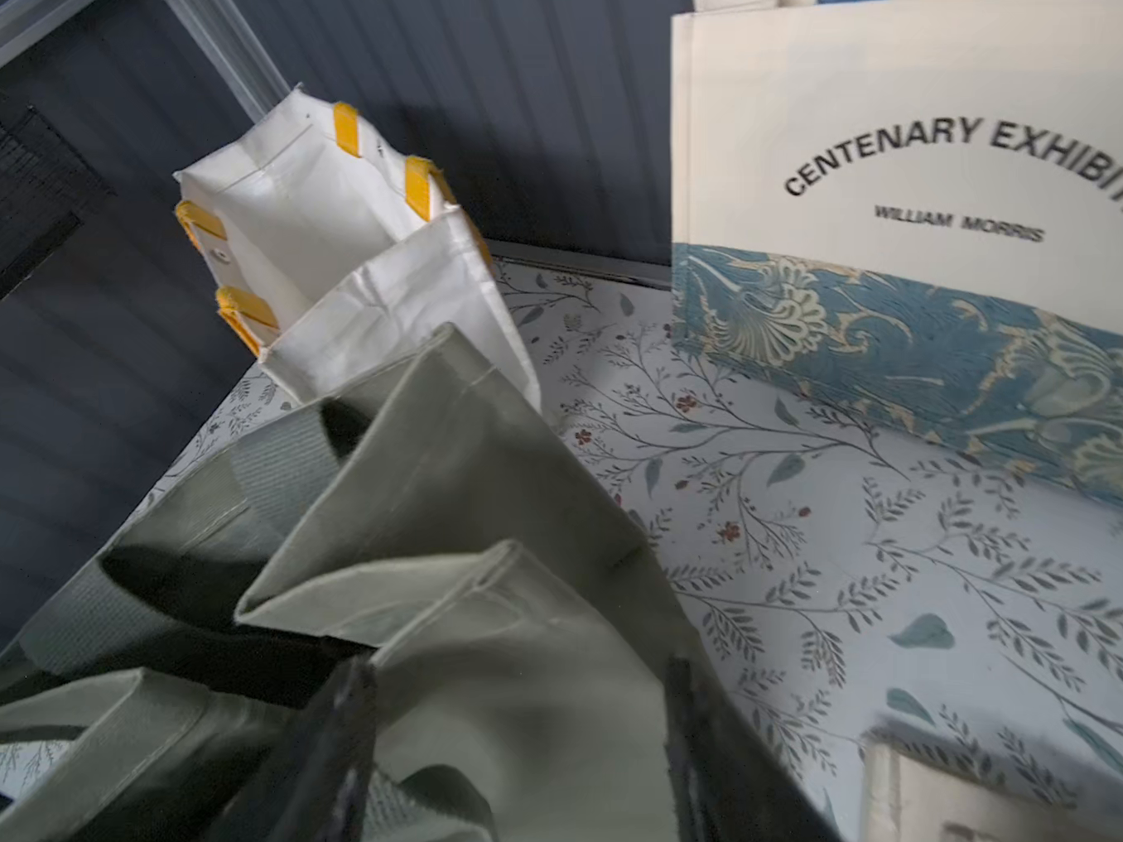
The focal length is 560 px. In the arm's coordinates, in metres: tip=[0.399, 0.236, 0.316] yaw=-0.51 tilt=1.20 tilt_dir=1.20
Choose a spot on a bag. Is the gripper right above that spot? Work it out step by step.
Bag: pixel (976, 245)
Where the gripper would land: (704, 828)
Offset right in the image: about 0.214 m
Offset up in the image: about 0.242 m
Image right, in the arm's axes = (cos(yaw), sin(yaw)) = (cos(-0.51), sin(-0.51)) = (0.873, -0.488)
Image up, in the arm's axes = (-sin(yaw), cos(yaw)) = (0.488, 0.873)
Move = offset right * image right + offset up * image up = 0.214 * (0.873, -0.488) + 0.242 * (0.488, 0.873) = (0.305, 0.107) m
Target = tip + move = (0.399, 0.236) + (0.305, 0.107) = (0.704, 0.343) m
Length of the move = sqrt(0.305^2 + 0.107^2) = 0.323 m
Lined up (within 0.02 m)? 0.323 >= 0.02, so no
